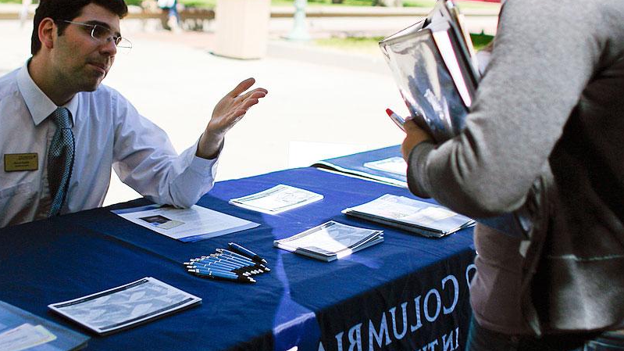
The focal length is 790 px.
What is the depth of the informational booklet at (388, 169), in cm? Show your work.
Opposite edges: (363, 163), (405, 179)
Physical span ~ 20.8 cm
Span in the image = sqrt((405 - 363)**2 + (179 - 163)**2) = 45 px
Depth = focal length * physical span / span in the image = 790 * 20.8 / 45 = 365.2 cm
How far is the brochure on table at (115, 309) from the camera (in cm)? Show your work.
Opposite edges: (48, 306), (200, 299)
Physical span ~ 37.4 cm
Span in the image = sqrt((200 - 48)**2 + (306 - 299)**2) = 152 px
Depth = focal length * physical span / span in the image = 790 * 37.4 / 152 = 194.4 cm
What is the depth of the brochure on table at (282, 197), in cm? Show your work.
Opposite edges: (230, 202), (323, 196)
Physical span ~ 36.0 cm
Span in the image = sqrt((323 - 230)**2 + (202 - 196)**2) = 93 px
Depth = focal length * physical span / span in the image = 790 * 36.0 / 93 = 305.8 cm
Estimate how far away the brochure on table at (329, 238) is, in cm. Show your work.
Opposite edges: (274, 244), (383, 232)
Physical span ~ 34.9 cm
Span in the image = sqrt((383 - 274)**2 + (244 - 232)**2) = 110 px
Depth = focal length * physical span / span in the image = 790 * 34.9 / 110 = 250.6 cm
